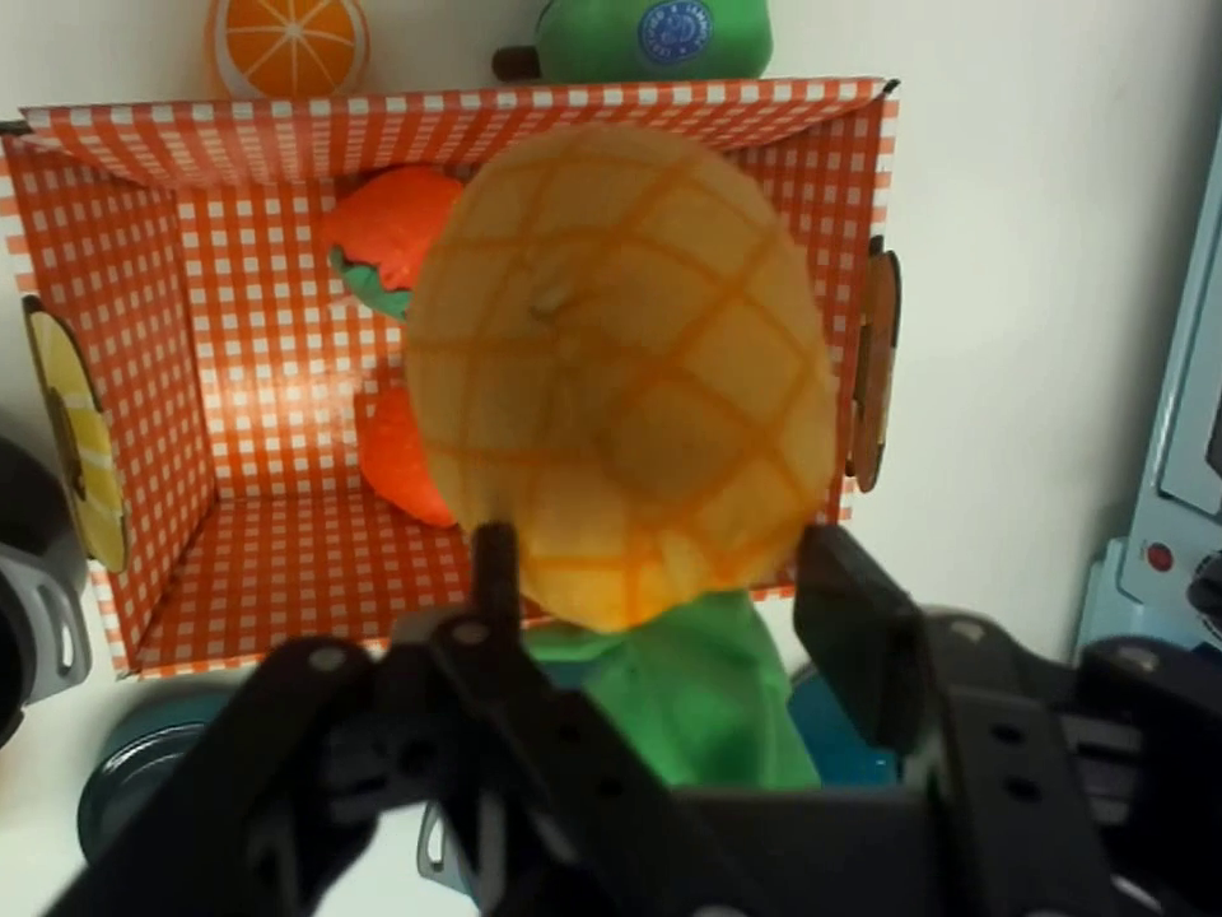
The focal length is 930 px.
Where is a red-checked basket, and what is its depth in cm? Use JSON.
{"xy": [164, 199], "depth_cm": 34.2}
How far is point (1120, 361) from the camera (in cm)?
45.0
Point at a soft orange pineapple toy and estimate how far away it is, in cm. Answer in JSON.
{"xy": [623, 383], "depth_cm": 15.5}
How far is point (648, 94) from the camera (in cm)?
27.3
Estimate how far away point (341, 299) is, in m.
0.371
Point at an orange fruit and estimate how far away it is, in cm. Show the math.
Position in the image: (289, 46)
Edges: (205, 49), (368, 49)
Span in pixels = 368 - 205 = 163 px
Actual span ≈ 5.4 cm
Depth = focal length * actual span / span in pixels = 930 * 5.4 / 163 = 30.8 cm
